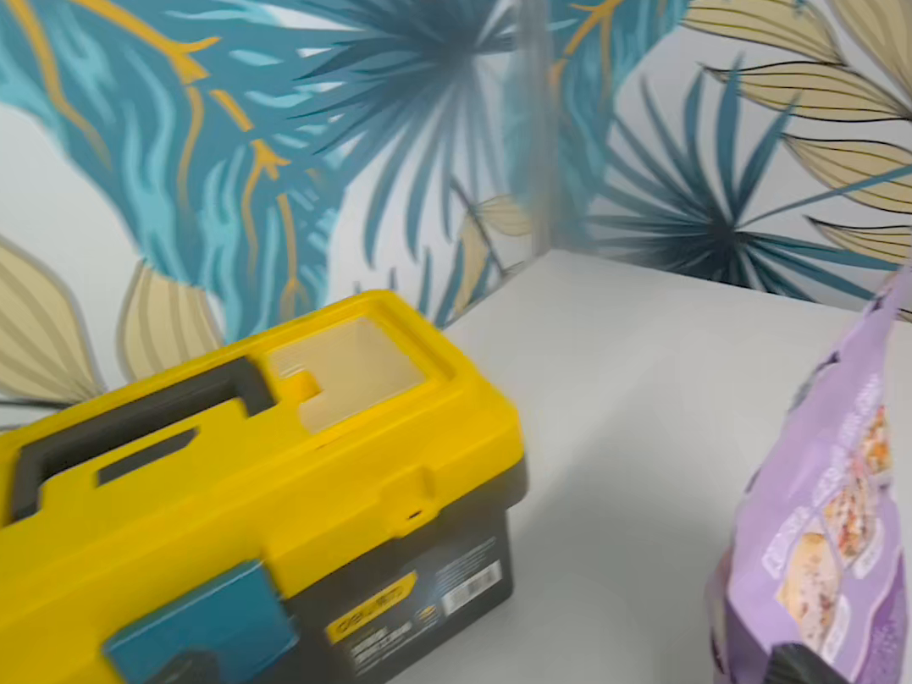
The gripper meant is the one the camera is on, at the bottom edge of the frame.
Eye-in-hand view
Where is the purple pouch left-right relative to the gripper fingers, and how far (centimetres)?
Right 12.0 centimetres.
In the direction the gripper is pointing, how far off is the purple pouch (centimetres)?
9.2 centimetres.
